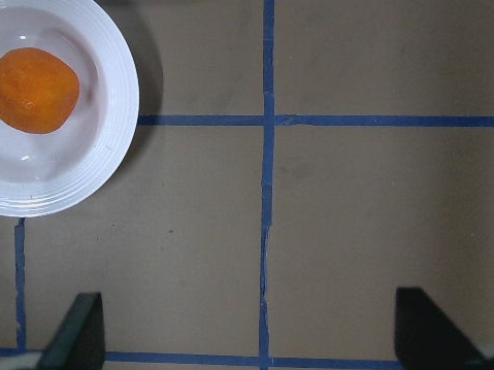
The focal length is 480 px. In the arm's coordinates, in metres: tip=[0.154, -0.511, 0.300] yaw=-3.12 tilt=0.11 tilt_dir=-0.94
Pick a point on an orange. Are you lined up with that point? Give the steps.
Orange: pixel (33, 87)
Spot straight below the gripper: (243, 186)
Gap right in the picture ≈ -0.173 m
Gap up in the picture ≈ 0.094 m
Picture right, in the arm's axes = (cos(yaw), sin(yaw)) = (cos(-3.12), sin(-3.12)) = (-1.000, -0.022)
Picture up, in the arm's axes = (-sin(yaw), cos(yaw)) = (0.022, -1.000)
Move = gap right * picture right + gap up * picture up = -0.173 * (-1.000, -0.022) + 0.094 * (0.022, -1.000) = (0.175, -0.090) m
Goal = tip + move = (0.154, -0.511) + (0.175, -0.090) = (0.329, -0.601) m
Distance to move = sqrt(0.175^2 + (-0.090)^2) = 0.197 m
Lined up (within 0.02 m)? 0.197 >= 0.02, so no
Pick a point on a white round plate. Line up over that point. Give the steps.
White round plate: pixel (7, 171)
Spot straight below the gripper: (243, 186)
Gap right in the picture ≈ -0.224 m
Gap up in the picture ≈ 0.018 m
Picture right, in the arm's axes = (cos(yaw), sin(yaw)) = (cos(-3.12), sin(-3.12)) = (-1.000, -0.022)
Picture up, in the arm's axes = (-sin(yaw), cos(yaw)) = (0.022, -1.000)
Move = gap right * picture right + gap up * picture up = -0.224 * (-1.000, -0.022) + 0.018 * (0.022, -1.000) = (0.224, -0.013) m
Goal = tip + move = (0.154, -0.511) + (0.224, -0.013) = (0.378, -0.524) m
Distance to move = sqrt(0.224^2 + (-0.013)^2) = 0.224 m
Lined up to begin with (within 0.02 m)? 0.224 >= 0.02, so no
